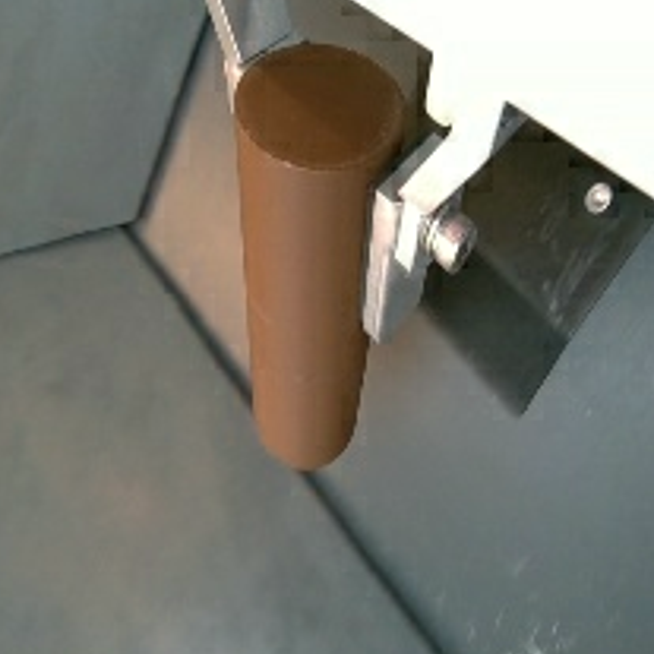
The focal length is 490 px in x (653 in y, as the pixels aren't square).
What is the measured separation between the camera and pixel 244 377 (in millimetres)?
339

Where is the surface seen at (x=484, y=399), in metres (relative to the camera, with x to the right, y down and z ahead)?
(0.084, 0.029, 0.265)

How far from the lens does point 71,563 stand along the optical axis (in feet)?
0.942

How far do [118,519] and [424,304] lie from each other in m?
0.210

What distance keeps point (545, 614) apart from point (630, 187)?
6.50 inches

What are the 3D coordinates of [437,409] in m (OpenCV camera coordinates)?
(0.061, 0.035, 0.277)

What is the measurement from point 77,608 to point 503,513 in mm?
247

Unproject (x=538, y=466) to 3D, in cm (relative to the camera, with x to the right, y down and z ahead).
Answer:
(10.8, 5.4, 25.5)

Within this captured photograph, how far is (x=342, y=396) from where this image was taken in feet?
0.527

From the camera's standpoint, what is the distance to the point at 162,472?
0.309 meters

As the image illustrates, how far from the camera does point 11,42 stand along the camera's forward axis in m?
0.306

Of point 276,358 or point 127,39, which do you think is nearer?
point 276,358

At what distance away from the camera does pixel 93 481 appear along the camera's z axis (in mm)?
305

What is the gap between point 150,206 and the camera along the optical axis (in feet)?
1.203

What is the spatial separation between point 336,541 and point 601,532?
0.468 ft

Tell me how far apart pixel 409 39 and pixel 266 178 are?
18.6 cm

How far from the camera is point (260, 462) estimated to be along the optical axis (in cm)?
31.5

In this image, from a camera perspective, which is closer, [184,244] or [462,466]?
[462,466]

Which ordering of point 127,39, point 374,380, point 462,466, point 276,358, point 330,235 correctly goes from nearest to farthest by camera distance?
point 330,235
point 276,358
point 462,466
point 374,380
point 127,39

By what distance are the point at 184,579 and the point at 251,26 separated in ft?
0.796

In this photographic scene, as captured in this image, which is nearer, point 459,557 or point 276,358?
point 276,358

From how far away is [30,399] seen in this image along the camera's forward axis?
0.322 metres

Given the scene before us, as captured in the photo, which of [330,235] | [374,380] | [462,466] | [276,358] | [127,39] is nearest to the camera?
[330,235]
